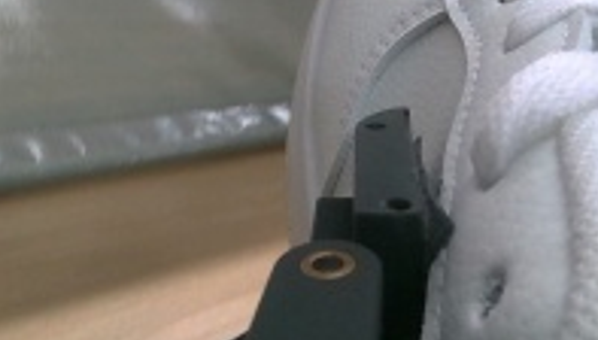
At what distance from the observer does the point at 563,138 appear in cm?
7.7

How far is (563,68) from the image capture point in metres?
0.081

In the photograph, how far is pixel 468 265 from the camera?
7.7 centimetres

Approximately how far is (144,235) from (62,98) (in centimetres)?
7.9

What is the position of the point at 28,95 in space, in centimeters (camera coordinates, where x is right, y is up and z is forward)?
(-11.6, 3.2, 30.9)

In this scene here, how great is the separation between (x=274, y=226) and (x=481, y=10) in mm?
212

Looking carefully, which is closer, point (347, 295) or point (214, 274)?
point (347, 295)

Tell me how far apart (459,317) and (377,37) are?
0.072 metres

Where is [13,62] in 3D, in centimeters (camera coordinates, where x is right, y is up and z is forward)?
(-12.6, 4.8, 31.8)

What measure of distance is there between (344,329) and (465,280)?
1.9cm

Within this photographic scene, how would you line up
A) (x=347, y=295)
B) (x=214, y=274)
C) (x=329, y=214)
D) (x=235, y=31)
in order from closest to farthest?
(x=347, y=295) < (x=329, y=214) < (x=214, y=274) < (x=235, y=31)

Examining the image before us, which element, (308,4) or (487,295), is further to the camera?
(308,4)

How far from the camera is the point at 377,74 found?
12.9 cm

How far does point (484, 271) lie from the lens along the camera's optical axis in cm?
7.5

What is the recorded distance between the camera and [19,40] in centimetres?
33.0

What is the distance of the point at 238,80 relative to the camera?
0.371 meters

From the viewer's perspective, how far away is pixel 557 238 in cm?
7.0

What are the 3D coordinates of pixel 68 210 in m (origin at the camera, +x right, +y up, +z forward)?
(-0.090, -0.016, 0.278)

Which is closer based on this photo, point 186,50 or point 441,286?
point 441,286

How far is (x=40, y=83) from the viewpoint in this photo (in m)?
0.316

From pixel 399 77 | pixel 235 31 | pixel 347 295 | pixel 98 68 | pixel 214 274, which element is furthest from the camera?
pixel 235 31
